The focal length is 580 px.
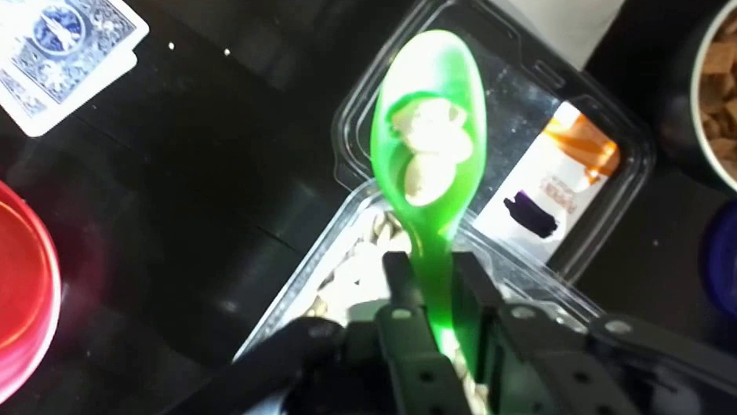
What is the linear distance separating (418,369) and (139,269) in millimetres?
232

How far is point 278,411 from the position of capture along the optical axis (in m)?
0.099

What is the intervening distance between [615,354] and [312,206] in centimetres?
21.4

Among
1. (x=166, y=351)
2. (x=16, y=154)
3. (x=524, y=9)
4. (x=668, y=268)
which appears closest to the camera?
(x=16, y=154)

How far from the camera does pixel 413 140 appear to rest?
0.519 ft

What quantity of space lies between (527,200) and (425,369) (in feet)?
0.836

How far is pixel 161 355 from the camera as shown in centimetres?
29.9

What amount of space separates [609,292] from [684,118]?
112 millimetres

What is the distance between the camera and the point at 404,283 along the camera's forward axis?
0.483 ft

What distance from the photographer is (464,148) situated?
0.530ft

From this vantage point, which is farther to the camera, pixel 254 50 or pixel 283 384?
pixel 254 50

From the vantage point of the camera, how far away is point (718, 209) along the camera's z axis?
0.374 metres

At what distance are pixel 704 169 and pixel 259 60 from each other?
0.240 m

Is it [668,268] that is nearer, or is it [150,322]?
[150,322]

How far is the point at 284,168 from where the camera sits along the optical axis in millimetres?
308

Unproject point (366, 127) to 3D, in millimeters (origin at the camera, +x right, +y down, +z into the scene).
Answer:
(-1, -43, 315)

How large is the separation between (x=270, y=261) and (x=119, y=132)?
0.335 ft

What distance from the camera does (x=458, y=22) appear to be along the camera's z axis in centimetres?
32.4

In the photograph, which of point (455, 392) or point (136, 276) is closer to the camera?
point (455, 392)

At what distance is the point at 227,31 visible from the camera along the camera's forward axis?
0.970ft

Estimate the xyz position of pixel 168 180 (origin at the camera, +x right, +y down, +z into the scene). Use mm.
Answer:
(-104, -14, 294)

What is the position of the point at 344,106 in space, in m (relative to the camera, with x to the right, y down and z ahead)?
(-0.013, -0.055, 0.312)

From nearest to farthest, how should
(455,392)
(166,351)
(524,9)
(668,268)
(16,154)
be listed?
(455,392) < (16,154) < (166,351) < (524,9) < (668,268)
